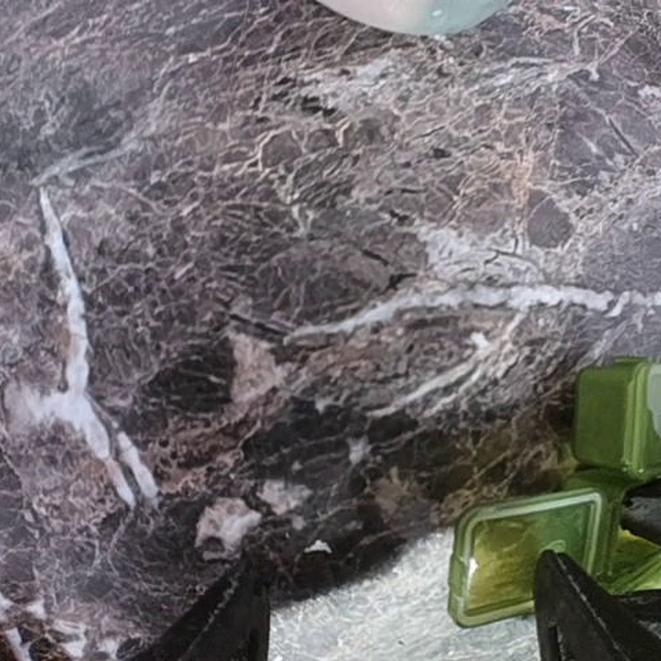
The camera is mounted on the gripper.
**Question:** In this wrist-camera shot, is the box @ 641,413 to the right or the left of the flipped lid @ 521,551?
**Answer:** right

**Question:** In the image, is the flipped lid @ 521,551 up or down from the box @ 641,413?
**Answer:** down

